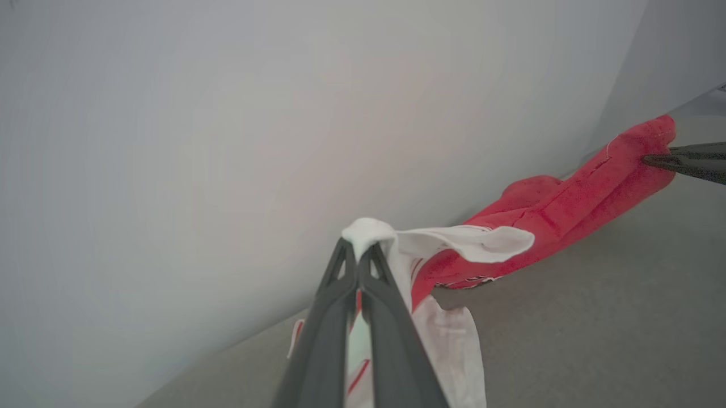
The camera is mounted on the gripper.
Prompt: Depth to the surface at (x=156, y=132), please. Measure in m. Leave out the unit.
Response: 0.257

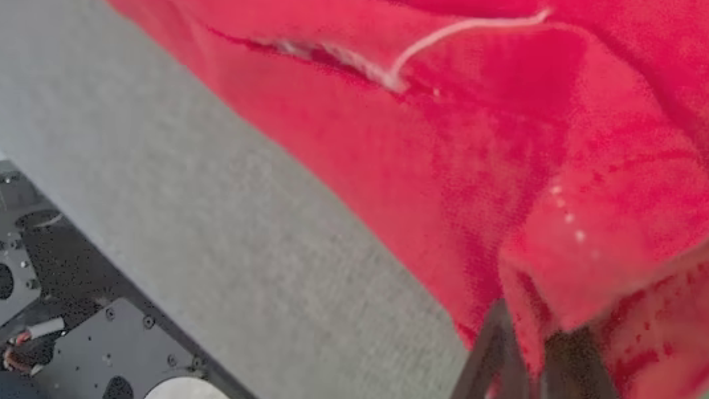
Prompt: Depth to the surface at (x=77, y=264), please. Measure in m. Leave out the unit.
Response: 0.419

